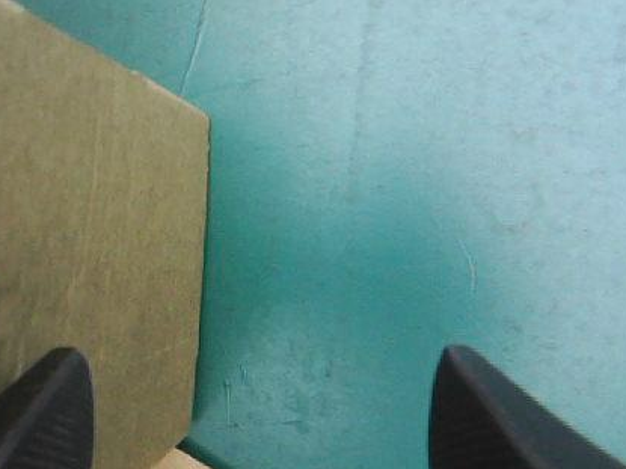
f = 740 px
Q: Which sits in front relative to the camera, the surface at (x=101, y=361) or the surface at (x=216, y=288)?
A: the surface at (x=101, y=361)
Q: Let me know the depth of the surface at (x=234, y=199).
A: about 236 mm
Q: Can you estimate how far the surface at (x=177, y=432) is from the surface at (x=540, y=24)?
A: about 163 mm
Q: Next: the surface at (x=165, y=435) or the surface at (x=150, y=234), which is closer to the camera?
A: the surface at (x=150, y=234)
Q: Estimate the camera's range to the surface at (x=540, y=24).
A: about 223 mm
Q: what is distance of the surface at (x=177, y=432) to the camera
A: about 231 mm
